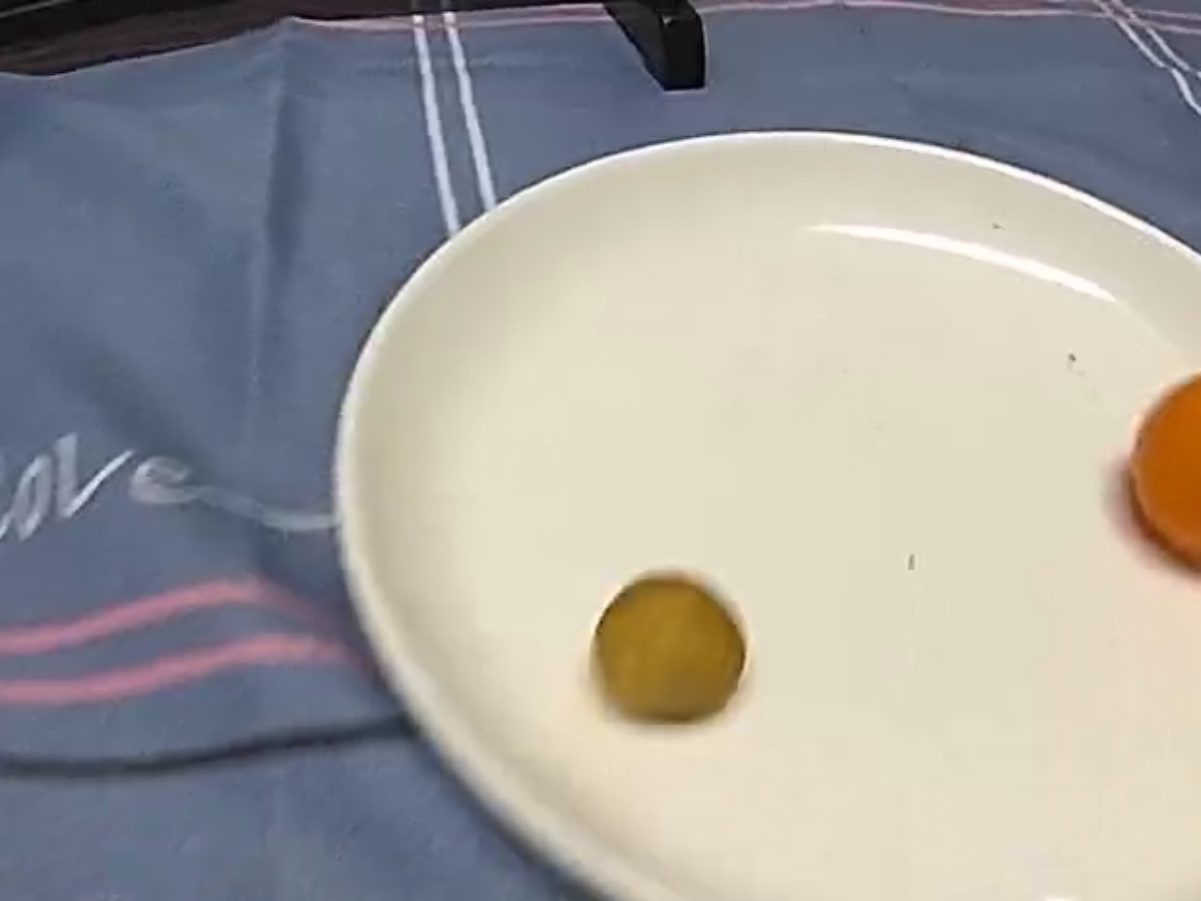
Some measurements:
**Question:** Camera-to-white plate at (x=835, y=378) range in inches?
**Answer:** Roughly 11.7 inches from the viewpoint.

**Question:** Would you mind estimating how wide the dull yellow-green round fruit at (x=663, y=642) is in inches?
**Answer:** Something like 1.1 inches.

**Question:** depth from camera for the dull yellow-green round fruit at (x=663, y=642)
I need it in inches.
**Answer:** About 8.5 inches from the camera.

